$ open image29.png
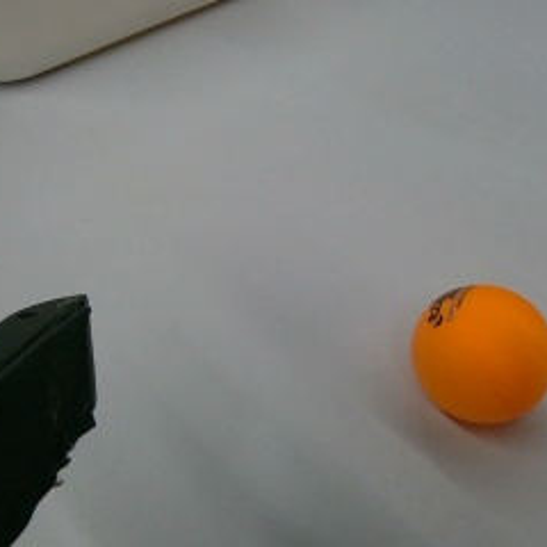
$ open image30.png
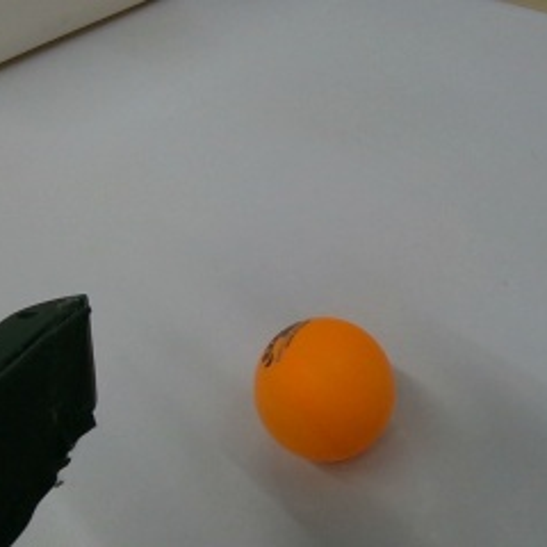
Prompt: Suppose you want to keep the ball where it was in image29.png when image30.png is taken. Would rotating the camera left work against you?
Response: no

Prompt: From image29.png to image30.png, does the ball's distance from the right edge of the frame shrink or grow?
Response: grow

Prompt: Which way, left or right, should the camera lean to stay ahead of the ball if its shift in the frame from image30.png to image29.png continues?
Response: right

